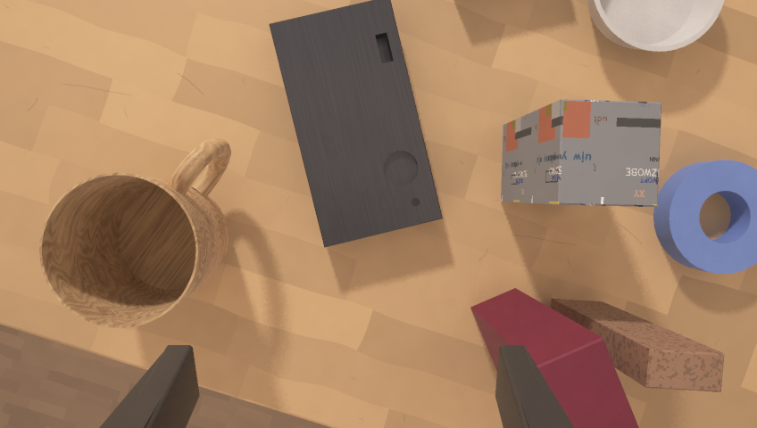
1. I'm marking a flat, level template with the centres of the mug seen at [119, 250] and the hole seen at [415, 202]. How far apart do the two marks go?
around 14.6 centimetres
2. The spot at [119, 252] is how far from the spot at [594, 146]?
around 27.2 centimetres
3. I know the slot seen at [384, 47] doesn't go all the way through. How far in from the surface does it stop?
around 1.1 centimetres
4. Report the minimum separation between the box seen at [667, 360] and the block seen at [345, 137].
around 8.8 centimetres
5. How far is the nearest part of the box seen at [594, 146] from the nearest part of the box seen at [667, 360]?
around 6.0 centimetres
